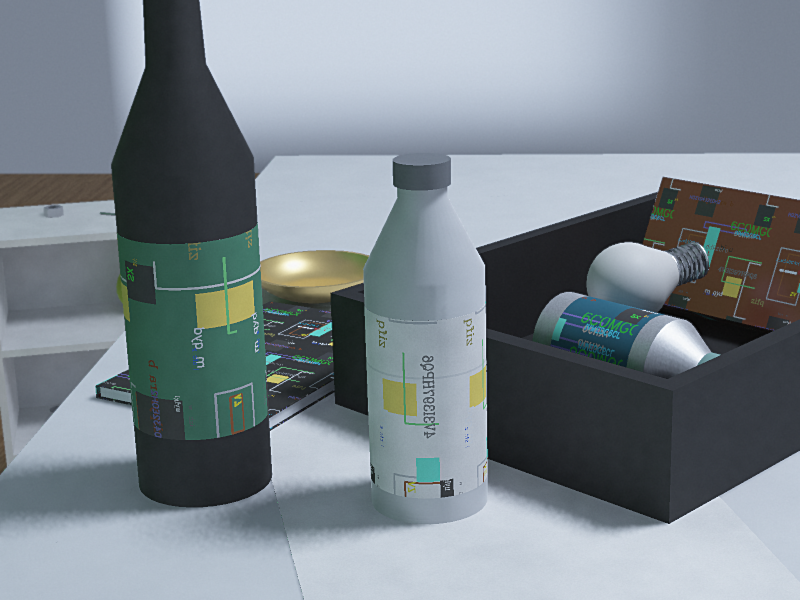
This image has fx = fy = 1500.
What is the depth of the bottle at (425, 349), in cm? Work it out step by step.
True span ≈ 19.5 cm
Edges: (420, 153), (431, 523)
Span in the image = sqrt((431 - 420)^2 + (523 - 153)^2) = 370 px
Distance = focal length * true span / span in the image = 1500 * 19.5 / 370 = 79.1 cm
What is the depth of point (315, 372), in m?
0.996
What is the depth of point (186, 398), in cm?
80.6
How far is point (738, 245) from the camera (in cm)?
105.5
